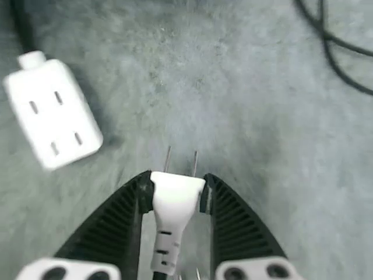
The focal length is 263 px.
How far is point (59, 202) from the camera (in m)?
0.165
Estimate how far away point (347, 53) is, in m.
0.199
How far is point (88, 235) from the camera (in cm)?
8.6
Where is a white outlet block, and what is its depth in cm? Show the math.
Location: (52, 114)
Edge pixels: (24, 54), (76, 160)
Span in pixels = √((76 - 24)² + (160 - 54)²) = 118 px
Actual span ≈ 6.0 cm
Distance = focal length · actual span / span in pixels = 263 · 6.0 / 118 = 13.4 cm
